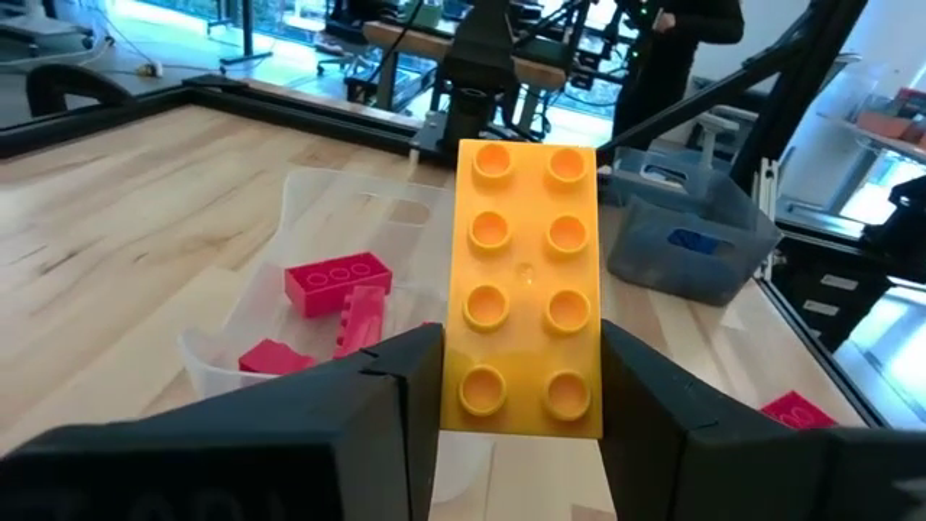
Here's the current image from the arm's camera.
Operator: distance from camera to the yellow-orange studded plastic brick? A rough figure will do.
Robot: Roughly 0.09 metres.
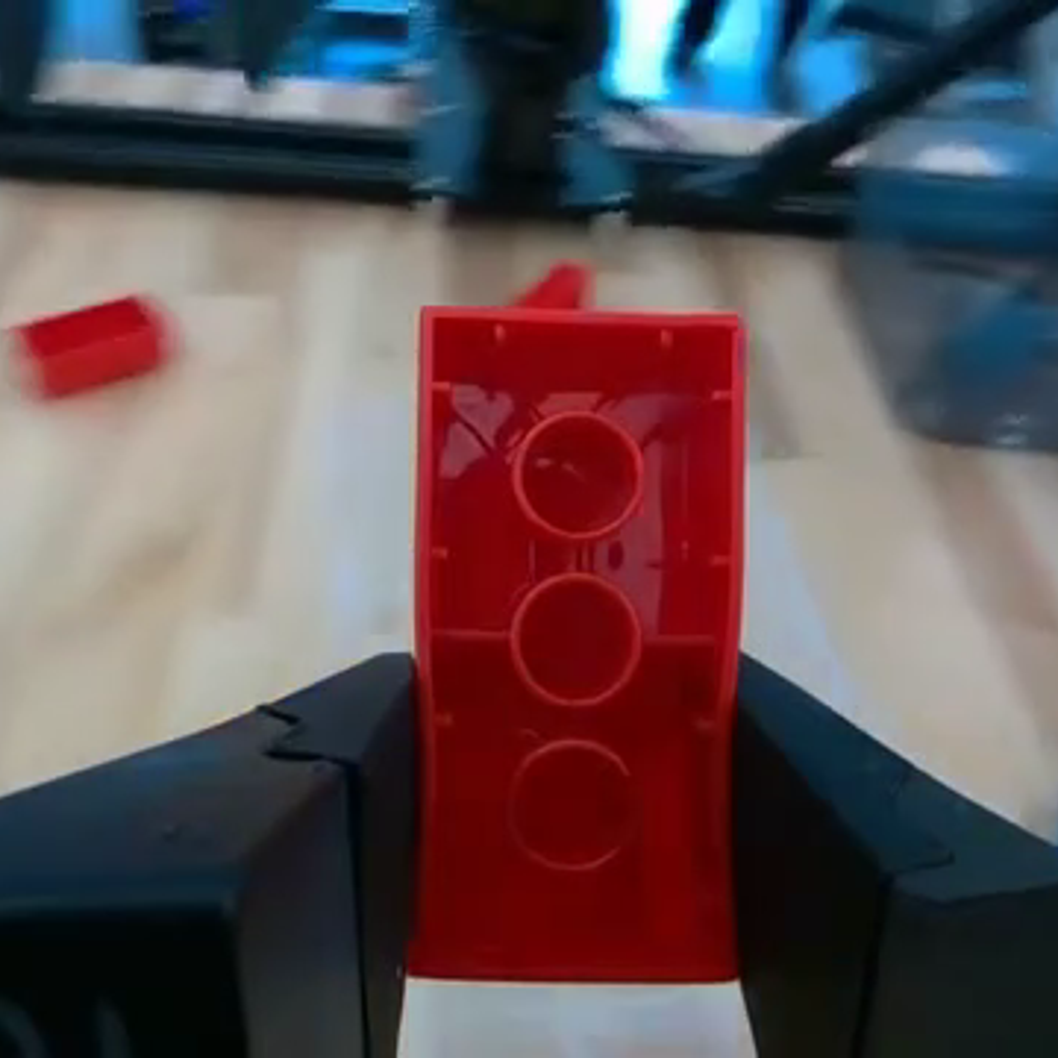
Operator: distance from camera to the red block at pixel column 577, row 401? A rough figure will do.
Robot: Roughly 0.10 metres.
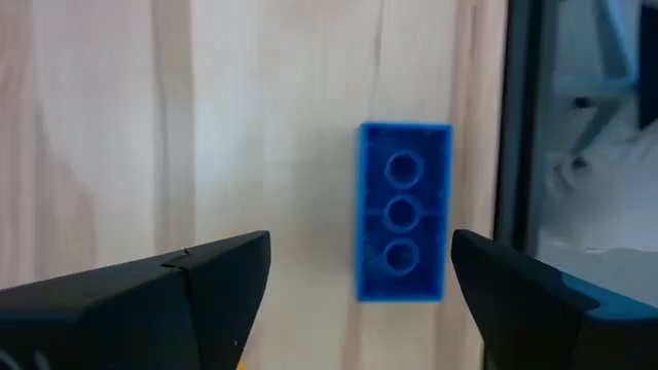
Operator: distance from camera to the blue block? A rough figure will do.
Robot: Roughly 0.12 metres.
